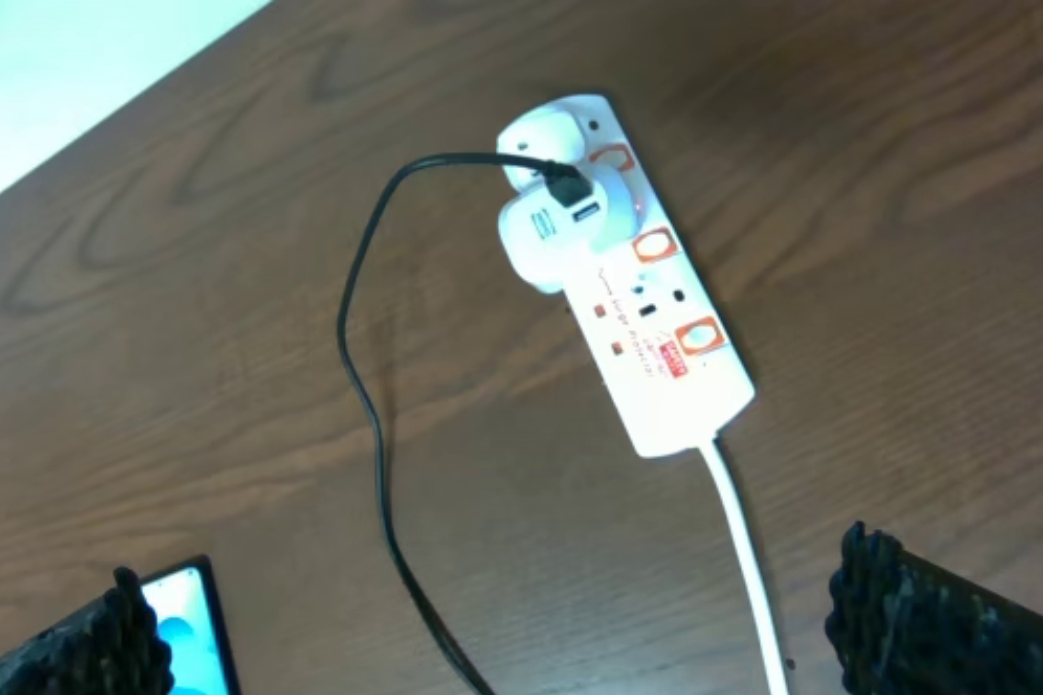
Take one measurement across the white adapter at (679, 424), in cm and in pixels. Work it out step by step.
True span ~ 6.4 cm
Edges: (636, 448), (752, 386)
Span in the image = sqrt((752 - 636)**2 + (448 - 386)**2) = 132 px
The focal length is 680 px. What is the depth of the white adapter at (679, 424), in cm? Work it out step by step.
Distance from the camera = focal length * true span / span in the image = 680 * 6.4 / 132 = 33.0 cm
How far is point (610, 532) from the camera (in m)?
0.368
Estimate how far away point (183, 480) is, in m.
0.480
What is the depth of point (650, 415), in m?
0.342
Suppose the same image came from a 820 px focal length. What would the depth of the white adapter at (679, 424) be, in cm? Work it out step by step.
Distance from the camera = focal length * true span / span in the image = 820 * 6.4 / 132 = 39.8 cm
